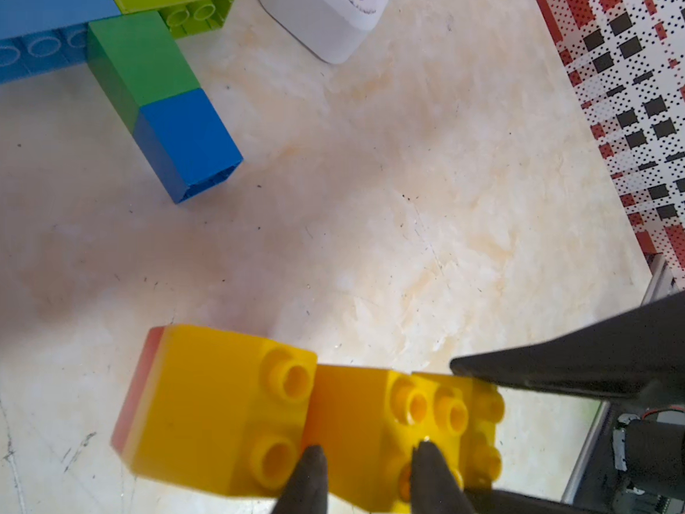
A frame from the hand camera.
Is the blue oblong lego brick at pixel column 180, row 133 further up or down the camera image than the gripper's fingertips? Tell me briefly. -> The blue oblong lego brick at pixel column 180, row 133 is further up in the camera image.
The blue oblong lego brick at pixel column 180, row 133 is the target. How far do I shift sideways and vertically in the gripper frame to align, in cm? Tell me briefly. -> You'd move 8.8 centimetres left and 4.8 centimetres up.
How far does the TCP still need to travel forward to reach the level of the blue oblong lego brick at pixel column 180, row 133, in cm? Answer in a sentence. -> The forward offset of the blue oblong lego brick at pixel column 180, row 133 from the gripper's fingertips along the tool axis is 12.5 centimetres.
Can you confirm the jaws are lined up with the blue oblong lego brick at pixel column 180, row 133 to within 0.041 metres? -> No.
